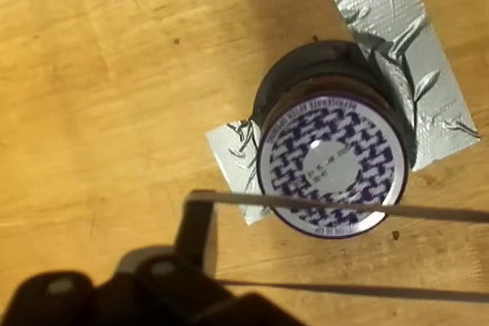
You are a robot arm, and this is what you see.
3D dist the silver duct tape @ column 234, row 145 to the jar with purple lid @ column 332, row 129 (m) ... 0.15
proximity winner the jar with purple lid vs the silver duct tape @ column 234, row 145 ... jar with purple lid
